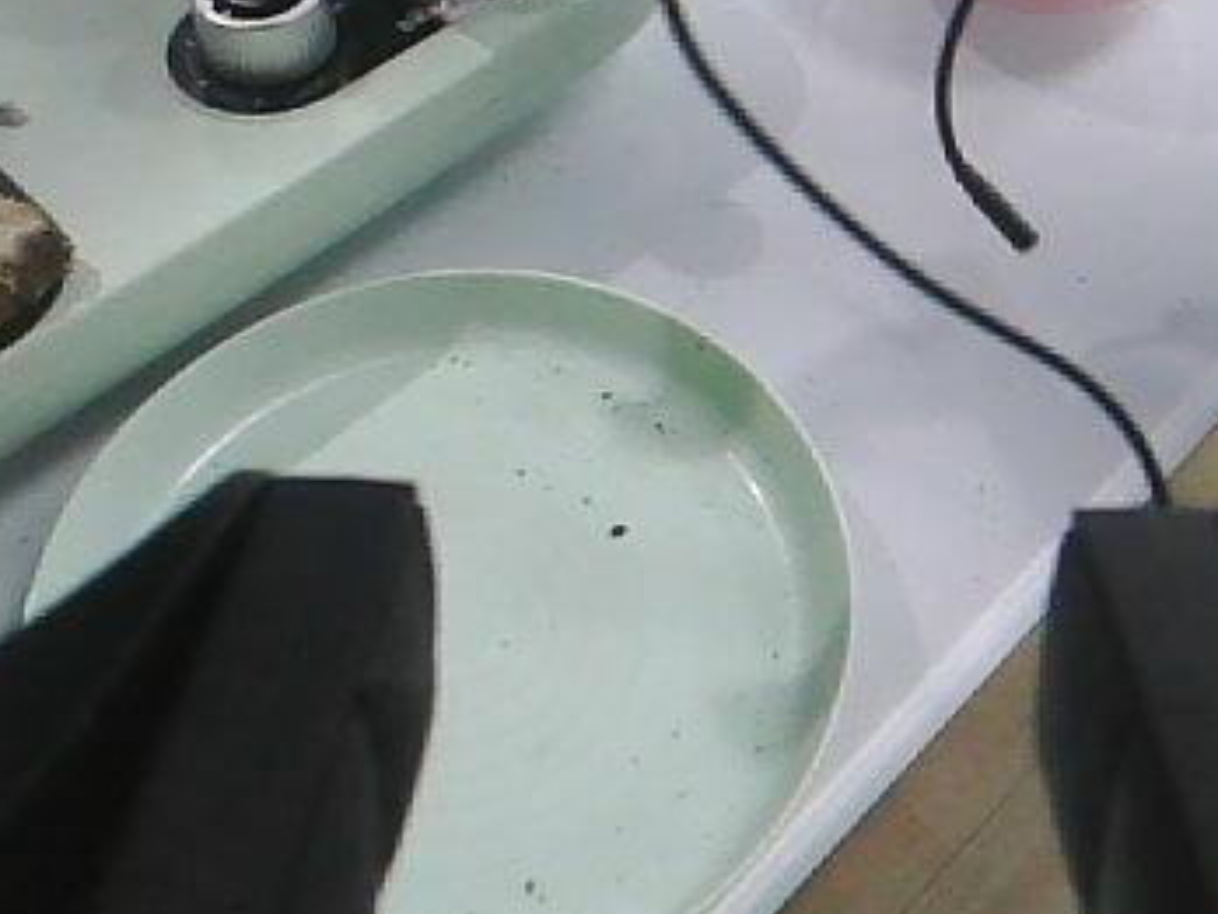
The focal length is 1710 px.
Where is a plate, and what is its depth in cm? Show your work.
Pixel: (635, 520)
Edges: (253, 325), (722, 887)
Size in the image = √((722 - 253)² + (887 - 325)²) = 732 px
True size ≈ 17.9 cm
Distance = focal length × true size / size in the image = 1710 × 17.9 / 732 = 41.8 cm
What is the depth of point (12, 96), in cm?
43.5
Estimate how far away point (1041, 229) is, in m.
0.499
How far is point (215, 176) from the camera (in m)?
0.420
